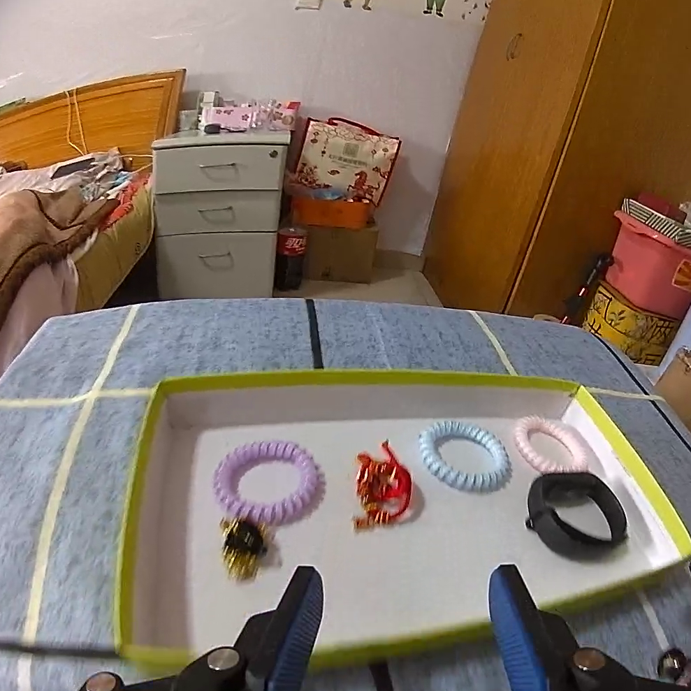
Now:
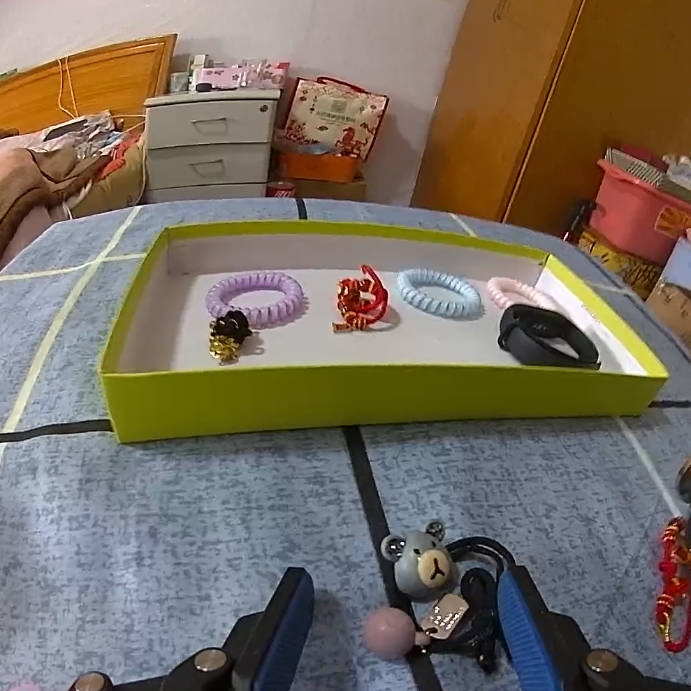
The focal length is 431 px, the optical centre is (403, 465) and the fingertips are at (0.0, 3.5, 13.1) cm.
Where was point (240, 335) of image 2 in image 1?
[256, 548]
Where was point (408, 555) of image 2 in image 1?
out of view
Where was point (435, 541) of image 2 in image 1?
out of view
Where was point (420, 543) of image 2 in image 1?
out of view
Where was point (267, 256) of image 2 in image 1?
[277, 408]
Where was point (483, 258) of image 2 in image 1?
[510, 395]
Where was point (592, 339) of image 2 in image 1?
[620, 499]
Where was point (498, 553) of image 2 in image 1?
out of view
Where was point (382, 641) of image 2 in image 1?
out of view
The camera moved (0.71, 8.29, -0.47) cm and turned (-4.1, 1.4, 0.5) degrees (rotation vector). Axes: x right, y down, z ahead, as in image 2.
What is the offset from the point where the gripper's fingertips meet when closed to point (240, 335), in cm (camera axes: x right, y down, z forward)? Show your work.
Same point in image 1: (256, 548)
Lens distortion: too large to triangulate
Depth ~ 18.0 cm
Right of the camera ~ -7.4 cm
Down from the camera ~ -6.0 cm
Offset = (right, down, depth) - fingertips = (-7.4, -6.0, 18.0) - (0.0, 3.5, 13.1) = (-7.4, -9.5, 4.9) cm
Between the fingers? no
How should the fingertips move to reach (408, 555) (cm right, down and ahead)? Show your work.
Same point in image 1: out of view, so can't triangulate
Depth ~ 12.9 cm
Right of the camera = (x - centre x) * depth / focal length = (408 - 403) * 12.9 / 431 = 0.1 cm
Down from the camera = (y - centre y) * depth / focal length = (555 - 465) * 12.9 / 431 = 2.7 cm
Offset = (right, down, depth) - fingertips = (0.1, 2.7, 12.9) - (0.0, 3.5, 13.1) = (0.1, -0.8, -0.2) cm
Between the fingers? yes
